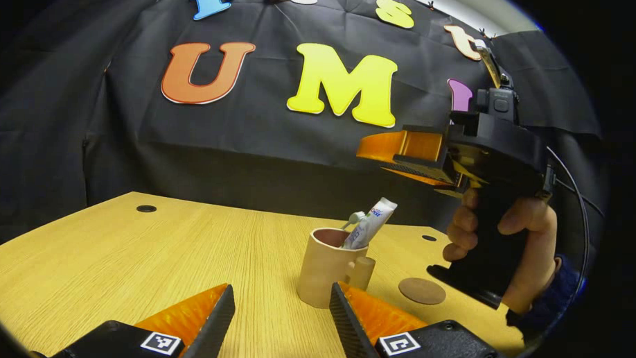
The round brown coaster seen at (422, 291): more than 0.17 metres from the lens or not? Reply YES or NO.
YES
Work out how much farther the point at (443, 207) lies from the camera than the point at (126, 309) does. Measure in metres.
approximately 0.633 metres
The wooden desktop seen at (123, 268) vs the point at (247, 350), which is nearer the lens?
the point at (247, 350)
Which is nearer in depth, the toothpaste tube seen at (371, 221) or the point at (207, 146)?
the toothpaste tube seen at (371, 221)
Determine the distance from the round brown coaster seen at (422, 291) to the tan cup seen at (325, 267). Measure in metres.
approximately 0.202 metres
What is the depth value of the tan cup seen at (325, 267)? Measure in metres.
approximately 0.223 metres
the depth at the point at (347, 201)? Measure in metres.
approximately 0.673 metres
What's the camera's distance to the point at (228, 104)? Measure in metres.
approximately 0.573 metres
